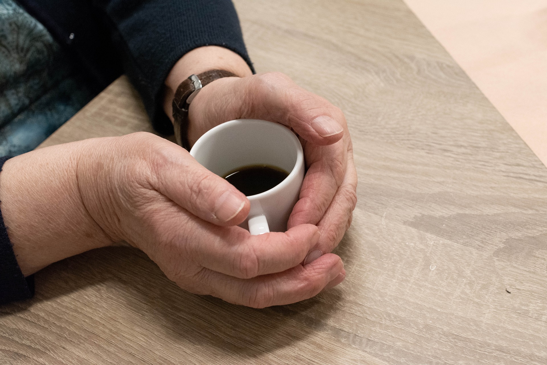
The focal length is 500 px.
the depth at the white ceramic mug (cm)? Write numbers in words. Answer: Thirty-five centimetres.
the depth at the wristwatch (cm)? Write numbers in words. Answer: Forty centimetres.
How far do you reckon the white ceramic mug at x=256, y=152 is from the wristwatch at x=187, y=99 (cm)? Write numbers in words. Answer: Nine centimetres.
